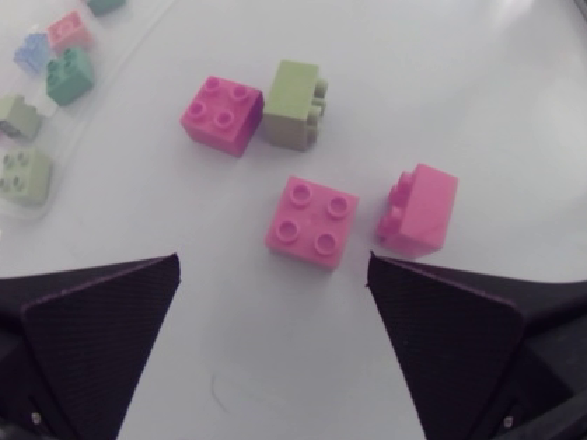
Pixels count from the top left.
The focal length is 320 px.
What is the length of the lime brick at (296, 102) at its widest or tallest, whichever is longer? It measures roughly 4.0 cm.
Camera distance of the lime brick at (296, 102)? Around 13.4 cm.
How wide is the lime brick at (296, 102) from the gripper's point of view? 2.5 cm, roughly.
